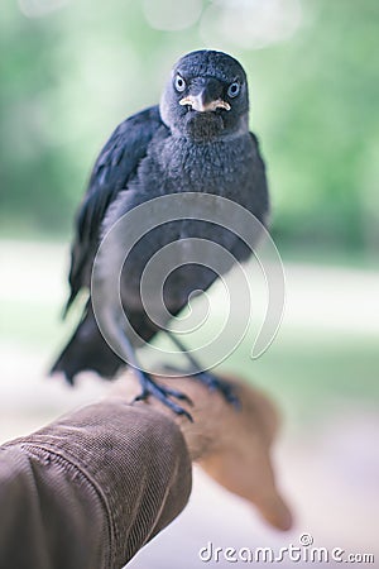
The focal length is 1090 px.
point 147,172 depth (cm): 72
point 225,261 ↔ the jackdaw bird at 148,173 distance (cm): 8
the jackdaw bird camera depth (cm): 71
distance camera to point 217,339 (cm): 72
